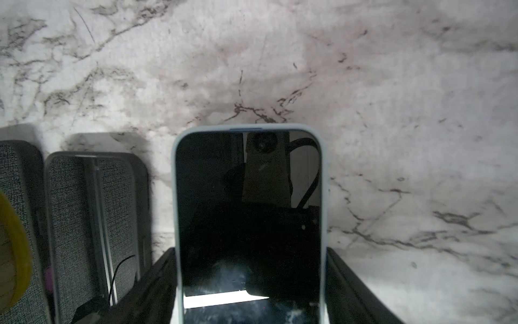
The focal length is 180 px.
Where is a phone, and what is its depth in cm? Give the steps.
Pixel: (267, 190)
Edges: (175, 225), (325, 223)
Apparent span = sqrt((325 - 175)^2 + (225 - 223)^2) = 150 px
Real span: about 7.2 cm
Depth = focal length * real span / apparent span = 180 * 7.2 / 150 = 8.6 cm
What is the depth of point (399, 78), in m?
0.086
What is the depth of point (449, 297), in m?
0.087
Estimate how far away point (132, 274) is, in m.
0.113
